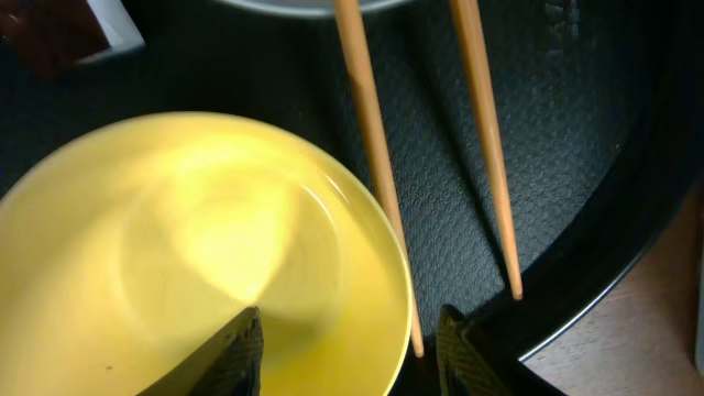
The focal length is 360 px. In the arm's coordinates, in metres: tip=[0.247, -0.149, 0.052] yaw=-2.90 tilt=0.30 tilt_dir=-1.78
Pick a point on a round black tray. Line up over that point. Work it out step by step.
Round black tray: at (597, 69)
Where the gripper would land: (333, 256)
Gap right in the picture ≈ 0.114 m
Gap up in the picture ≈ 0.079 m
Picture right, in the arm's axes = (cos(yaw), sin(yaw)) = (cos(-2.90), sin(-2.90)) = (-0.971, -0.239)
Picture up, in the arm's axes = (-sin(yaw), cos(yaw)) = (0.239, -0.971)
Move = gap right × picture right + gap up × picture up = 0.114 × (-0.971, -0.239) + 0.079 × (0.239, -0.971) = (-0.092, -0.104) m
Target = tip + move = (0.247, -0.149) + (-0.092, -0.104) = (0.155, -0.253) m
Distance to move = √((-0.092)² + (-0.104)²) = 0.139 m
Lined up before the move (within 0.02 m)? 0.139 ≥ 0.02, so no
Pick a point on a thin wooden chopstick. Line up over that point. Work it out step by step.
Thin wooden chopstick: at (348, 15)
Where the gripper would land: (333, 256)
Gap right in the picture ≈ 0.003 m
Gap up in the picture ≈ 0.089 m
Picture right, in the arm's axes = (cos(yaw), sin(yaw)) = (cos(-2.90), sin(-2.90)) = (-0.971, -0.239)
Picture up, in the arm's axes = (-sin(yaw), cos(yaw)) = (0.239, -0.971)
Move = gap right × picture right + gap up × picture up = 0.003 × (-0.971, -0.239) + 0.089 × (0.239, -0.971) = (0.018, -0.087) m
Target = tip + move = (0.247, -0.149) + (0.018, -0.087) = (0.265, -0.236) m
Distance to move = √(0.018² + (-0.087)²) = 0.089 m
Lined up before the move (within 0.02 m)? 0.089 ≥ 0.02, so no
